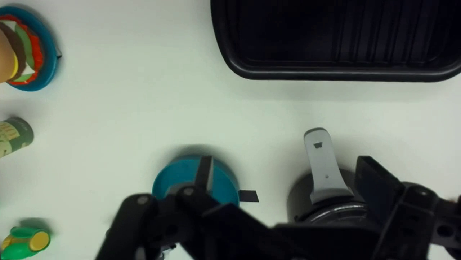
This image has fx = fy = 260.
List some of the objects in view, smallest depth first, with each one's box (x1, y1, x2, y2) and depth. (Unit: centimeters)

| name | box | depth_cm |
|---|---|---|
| black tray | [211, 0, 461, 82] | 26.8 |
| toy hamburger | [0, 6, 59, 91] | 30.0 |
| blue plate | [0, 6, 58, 91] | 31.8 |
| green can | [0, 118, 34, 158] | 34.1 |
| blue bowl | [152, 156, 240, 206] | 35.0 |
| green toy | [1, 227, 50, 260] | 39.0 |

